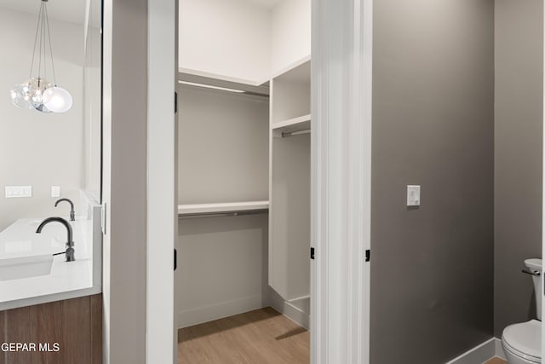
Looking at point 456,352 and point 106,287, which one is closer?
point 106,287

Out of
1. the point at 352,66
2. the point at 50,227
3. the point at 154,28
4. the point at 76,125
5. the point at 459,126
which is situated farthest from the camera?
the point at 76,125

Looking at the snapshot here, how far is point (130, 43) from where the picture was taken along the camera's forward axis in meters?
0.90

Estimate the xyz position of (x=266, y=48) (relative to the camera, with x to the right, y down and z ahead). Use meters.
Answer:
(-0.05, -1.24, 2.97)

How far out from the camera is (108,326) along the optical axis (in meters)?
0.92

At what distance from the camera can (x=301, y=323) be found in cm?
261

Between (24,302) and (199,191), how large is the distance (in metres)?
1.58

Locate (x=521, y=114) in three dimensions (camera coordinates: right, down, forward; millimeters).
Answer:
(1545, -417, 1985)

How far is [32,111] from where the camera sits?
9.37 feet

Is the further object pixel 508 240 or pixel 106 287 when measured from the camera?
pixel 508 240

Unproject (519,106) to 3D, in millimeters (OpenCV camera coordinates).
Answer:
(1535, -472, 1993)

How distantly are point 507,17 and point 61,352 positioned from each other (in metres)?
2.95

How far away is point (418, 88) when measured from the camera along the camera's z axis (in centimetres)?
161

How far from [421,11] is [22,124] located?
3219mm

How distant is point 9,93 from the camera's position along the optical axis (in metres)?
2.81

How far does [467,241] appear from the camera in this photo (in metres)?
1.91

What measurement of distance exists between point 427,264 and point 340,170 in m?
0.79

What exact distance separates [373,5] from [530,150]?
1.39 metres

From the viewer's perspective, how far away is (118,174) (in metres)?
0.89

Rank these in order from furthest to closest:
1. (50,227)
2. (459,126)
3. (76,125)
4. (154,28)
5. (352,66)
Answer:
(76,125), (50,227), (459,126), (352,66), (154,28)

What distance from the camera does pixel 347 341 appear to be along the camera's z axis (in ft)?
4.36

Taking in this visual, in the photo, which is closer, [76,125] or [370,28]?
[370,28]

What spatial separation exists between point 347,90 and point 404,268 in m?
0.90
